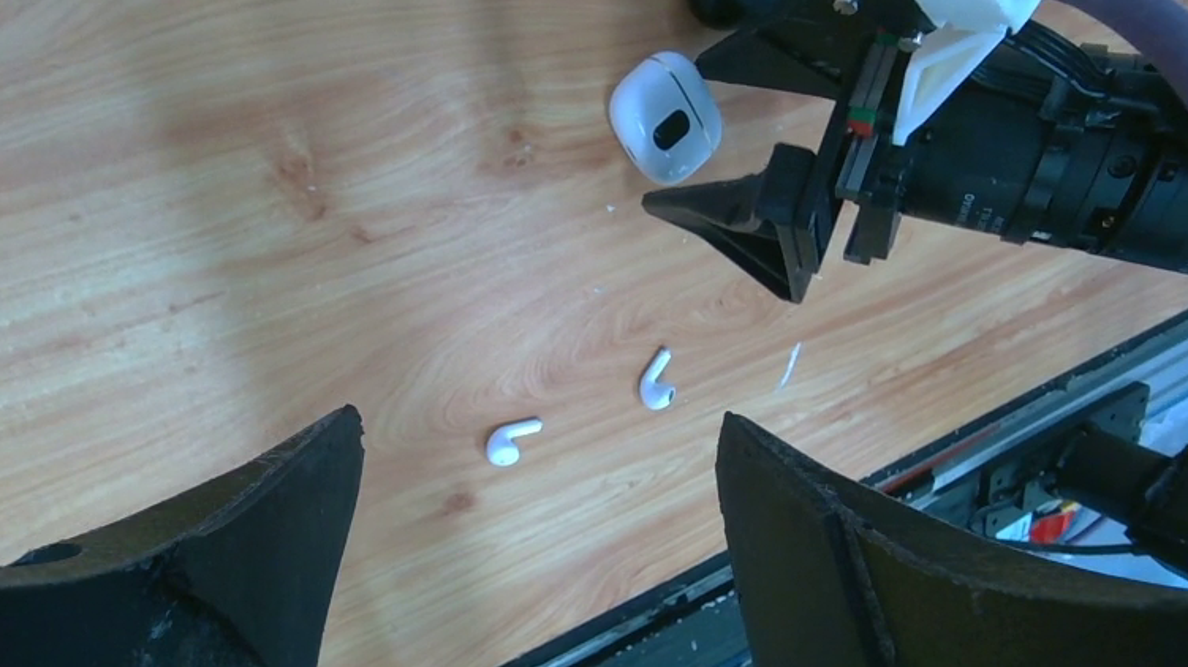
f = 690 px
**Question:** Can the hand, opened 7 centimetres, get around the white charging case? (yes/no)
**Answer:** yes

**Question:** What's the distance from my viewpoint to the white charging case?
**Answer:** Estimated at 29.3 centimetres.

